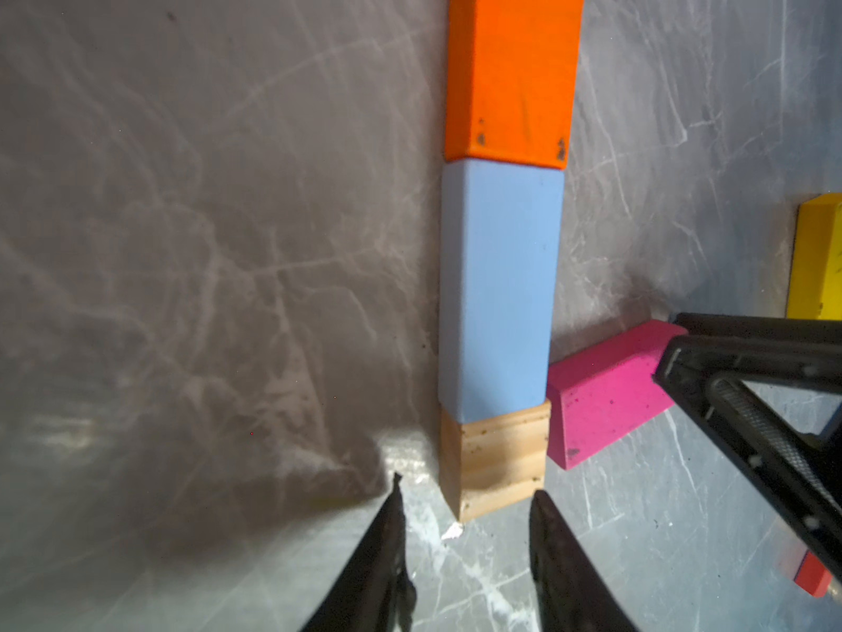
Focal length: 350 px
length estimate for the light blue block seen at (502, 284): 0.06 meters
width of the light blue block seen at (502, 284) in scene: 0.03 meters
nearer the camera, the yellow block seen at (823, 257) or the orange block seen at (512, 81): the orange block
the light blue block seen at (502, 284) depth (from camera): 0.09 meters
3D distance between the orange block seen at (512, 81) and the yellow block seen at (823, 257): 0.19 meters
